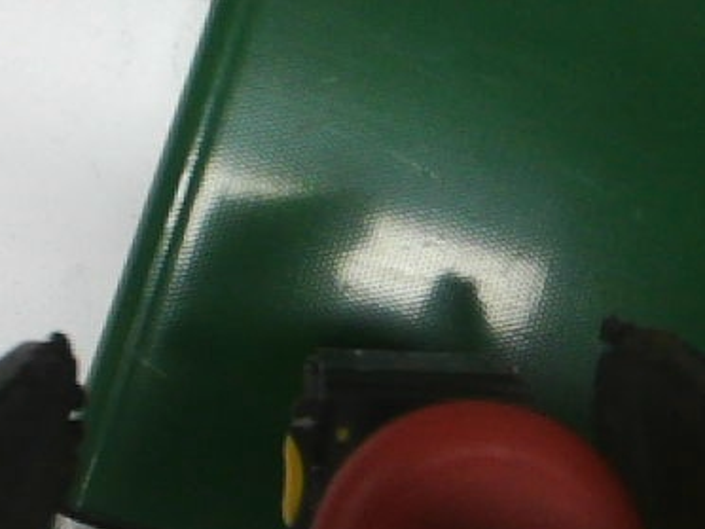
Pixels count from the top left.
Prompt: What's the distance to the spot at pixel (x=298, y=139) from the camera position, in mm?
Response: 178 mm

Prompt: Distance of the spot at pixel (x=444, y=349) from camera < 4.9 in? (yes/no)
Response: No

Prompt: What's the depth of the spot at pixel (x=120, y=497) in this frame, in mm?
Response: 177 mm

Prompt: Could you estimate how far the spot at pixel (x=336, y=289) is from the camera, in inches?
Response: 7.1 in

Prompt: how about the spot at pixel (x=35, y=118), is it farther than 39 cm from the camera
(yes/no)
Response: No

